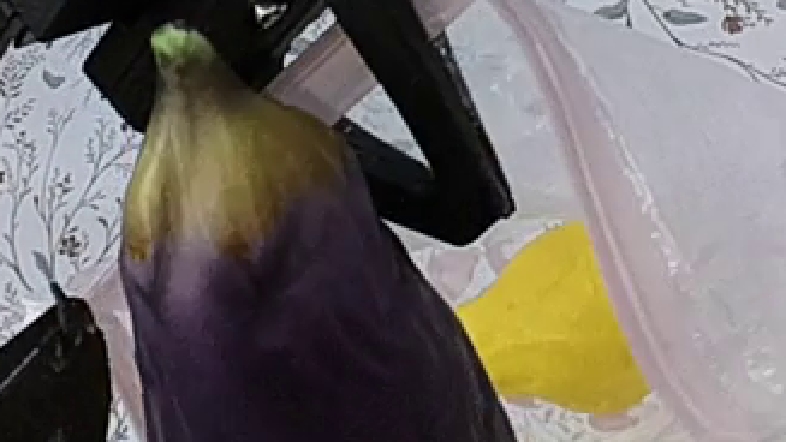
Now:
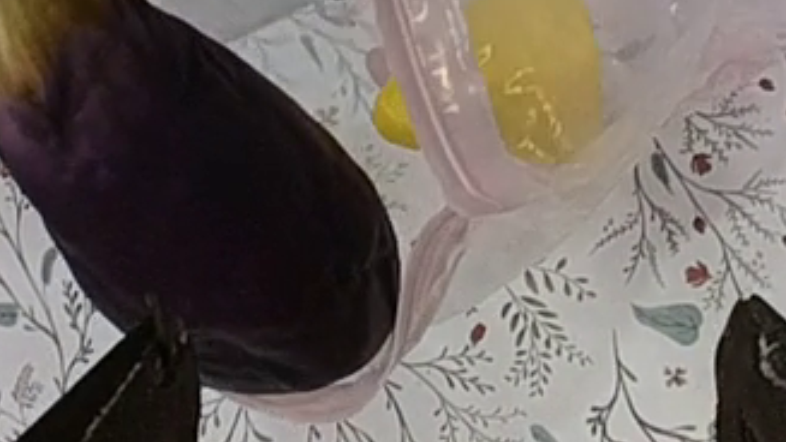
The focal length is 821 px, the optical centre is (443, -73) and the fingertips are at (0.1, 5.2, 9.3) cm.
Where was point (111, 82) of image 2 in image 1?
[335, 262]
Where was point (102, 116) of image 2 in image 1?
[315, 298]
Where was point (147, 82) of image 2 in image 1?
[369, 273]
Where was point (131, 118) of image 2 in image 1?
[345, 310]
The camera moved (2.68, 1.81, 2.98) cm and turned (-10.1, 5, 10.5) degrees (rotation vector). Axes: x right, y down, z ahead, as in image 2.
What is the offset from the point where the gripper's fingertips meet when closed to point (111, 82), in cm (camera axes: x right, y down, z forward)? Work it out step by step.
In image 1: (335, 262)
Lens distortion: too large to triangulate
Depth by eye ~ 12.6 cm
Right of the camera ~ -5.5 cm
Down from the camera ~ 2.6 cm
Offset = (right, down, depth) - fingertips = (-5.5, 2.6, 12.6) - (0.1, 5.2, 9.3) = (-5.6, -2.6, 3.3) cm
Would the fingertips close on that exact spot? no
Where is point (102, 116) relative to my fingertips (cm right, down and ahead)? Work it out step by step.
In image 1: (315, 298)
Lens distortion: too large to triangulate
Depth by eye ~ 12.4 cm
Right of the camera ~ -5.6 cm
Down from the camera ~ 3.1 cm
Offset = (right, down, depth) - fingertips = (-5.6, 3.1, 12.4) - (0.1, 5.2, 9.3) = (-5.7, -2.1, 3.1) cm
Would the fingertips close on that exact spot? no
